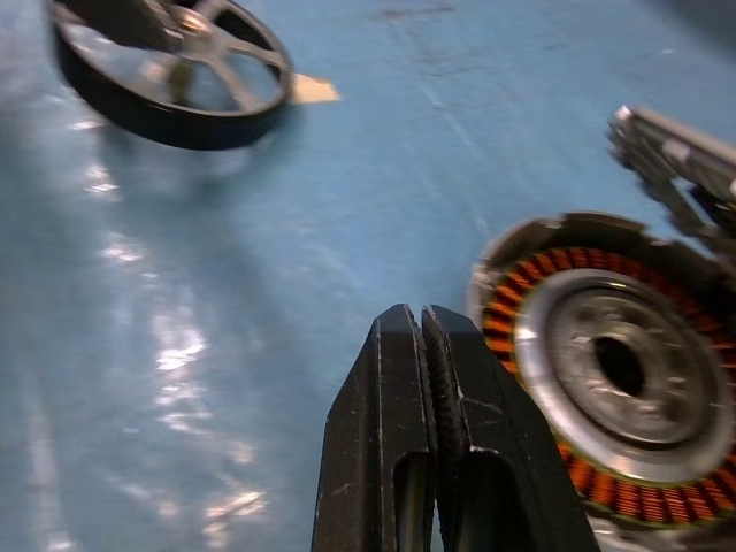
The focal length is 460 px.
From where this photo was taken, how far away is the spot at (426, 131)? About 209 millimetres.
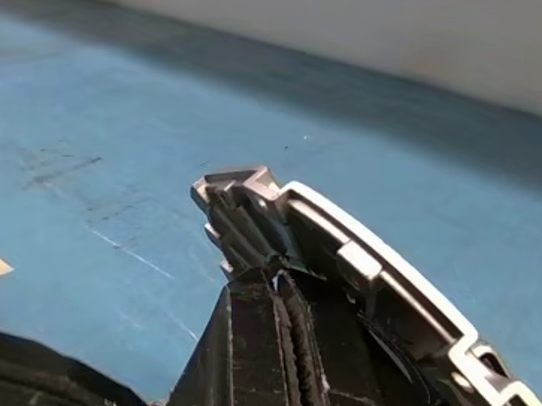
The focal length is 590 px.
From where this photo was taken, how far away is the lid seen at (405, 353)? About 78 millimetres.
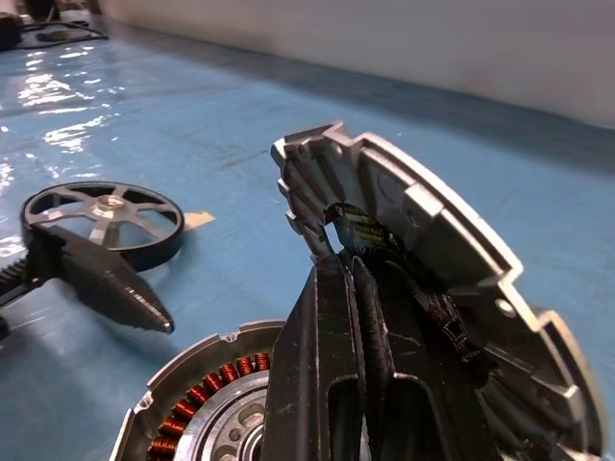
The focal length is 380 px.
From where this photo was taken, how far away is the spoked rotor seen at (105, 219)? About 209 millimetres.
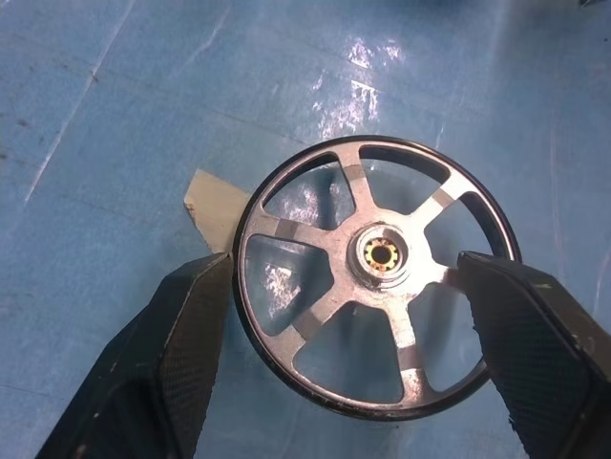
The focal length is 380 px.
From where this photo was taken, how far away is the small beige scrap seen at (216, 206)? About 133 millimetres.
